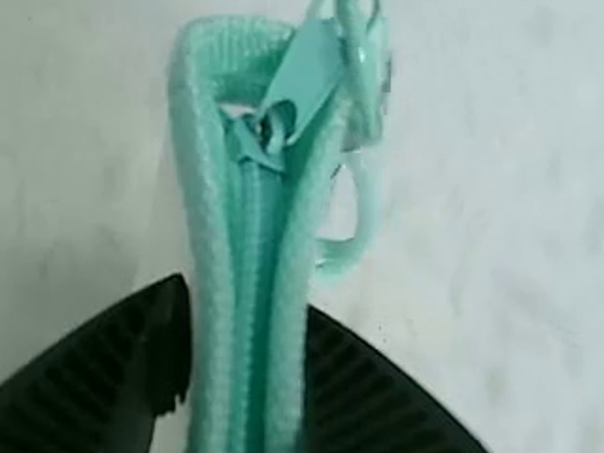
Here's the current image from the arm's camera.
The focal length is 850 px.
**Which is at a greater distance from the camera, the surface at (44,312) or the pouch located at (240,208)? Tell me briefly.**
the surface at (44,312)

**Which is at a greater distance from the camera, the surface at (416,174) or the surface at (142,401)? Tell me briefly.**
the surface at (416,174)

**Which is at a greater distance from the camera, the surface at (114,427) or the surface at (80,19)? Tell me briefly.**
the surface at (80,19)

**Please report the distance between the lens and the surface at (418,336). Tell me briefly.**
0.314 meters from the camera.

